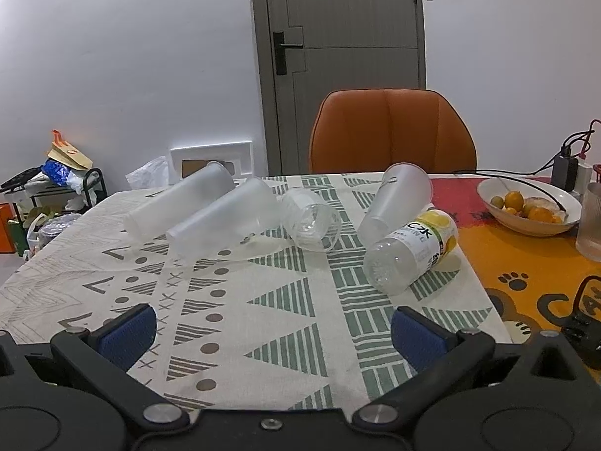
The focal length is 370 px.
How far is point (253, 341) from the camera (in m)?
0.346
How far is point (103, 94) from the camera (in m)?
1.845
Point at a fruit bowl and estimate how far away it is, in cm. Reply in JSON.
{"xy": [492, 187], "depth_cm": 57.3}
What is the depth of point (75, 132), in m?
1.937
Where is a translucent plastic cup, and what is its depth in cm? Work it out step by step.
Pixel: (314, 225)
Opposite edges: (281, 199), (335, 242)
Apparent size = √((335 - 281)² + (242 - 199)²) = 69 px
Physical size ≈ 9.8 cm
Depth = focal length × physical size / apparent size = 370 × 9.8 / 69 = 52.6 cm
